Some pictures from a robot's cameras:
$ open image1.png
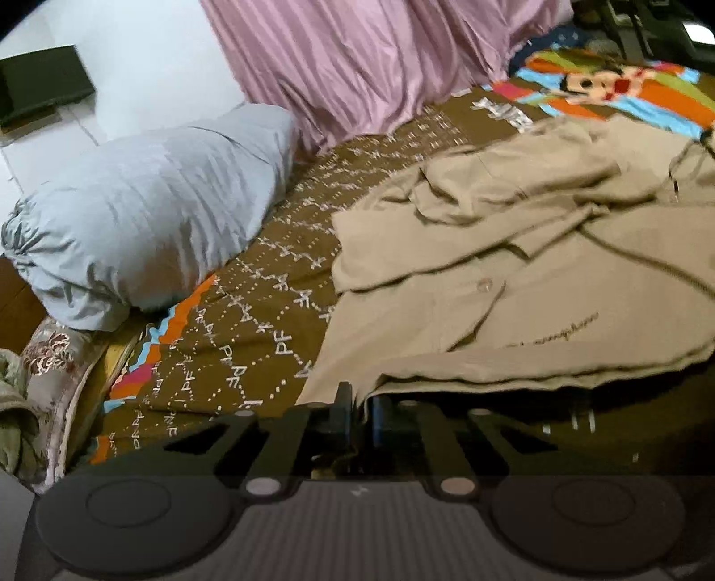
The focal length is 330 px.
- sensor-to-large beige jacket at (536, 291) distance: 23.3 centimeters
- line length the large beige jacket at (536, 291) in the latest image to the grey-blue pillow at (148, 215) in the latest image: 68.4 centimeters
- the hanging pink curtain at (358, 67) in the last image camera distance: 95.2 centimeters
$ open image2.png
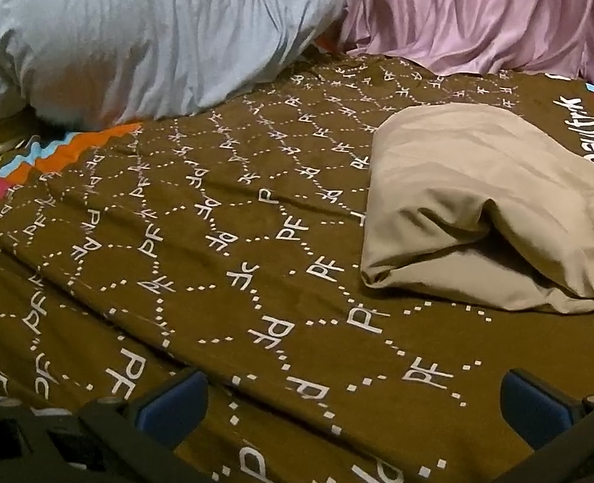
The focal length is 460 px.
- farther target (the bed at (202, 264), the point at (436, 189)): the bed at (202, 264)
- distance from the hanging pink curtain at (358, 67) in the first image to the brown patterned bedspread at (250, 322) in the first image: 102.3 centimeters
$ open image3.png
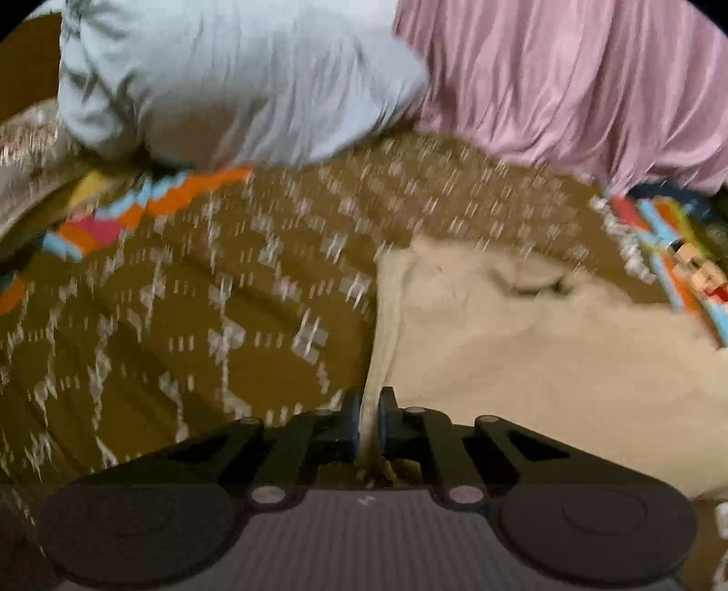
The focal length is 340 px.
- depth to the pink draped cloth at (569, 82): 77.1 centimeters
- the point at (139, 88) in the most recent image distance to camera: 32.1 centimeters
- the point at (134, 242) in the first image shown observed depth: 53.8 centimeters
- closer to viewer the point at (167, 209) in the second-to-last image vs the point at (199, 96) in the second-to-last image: the point at (167, 209) in the second-to-last image
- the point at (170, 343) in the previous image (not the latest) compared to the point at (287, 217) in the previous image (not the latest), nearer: the point at (170, 343) in the previous image (not the latest)
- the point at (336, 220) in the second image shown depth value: 43.0 centimeters
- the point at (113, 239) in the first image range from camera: 50.5 centimeters
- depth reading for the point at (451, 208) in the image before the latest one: 28.9 centimeters
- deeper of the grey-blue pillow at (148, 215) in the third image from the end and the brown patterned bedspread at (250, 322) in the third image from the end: the grey-blue pillow
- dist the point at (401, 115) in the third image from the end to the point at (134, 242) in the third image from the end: 86.4 centimeters
